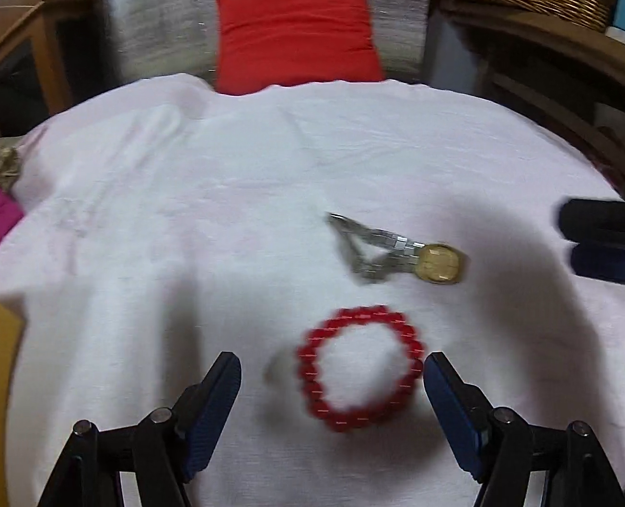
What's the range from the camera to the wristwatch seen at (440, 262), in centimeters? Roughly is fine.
16 centimeters
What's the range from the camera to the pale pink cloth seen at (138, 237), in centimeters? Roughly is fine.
21 centimeters
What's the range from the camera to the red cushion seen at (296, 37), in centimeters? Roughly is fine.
57 centimeters
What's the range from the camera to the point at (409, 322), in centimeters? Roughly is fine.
15 centimeters
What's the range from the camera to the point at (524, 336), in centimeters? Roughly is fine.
13 centimeters
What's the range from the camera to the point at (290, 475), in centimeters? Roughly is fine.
10 centimeters
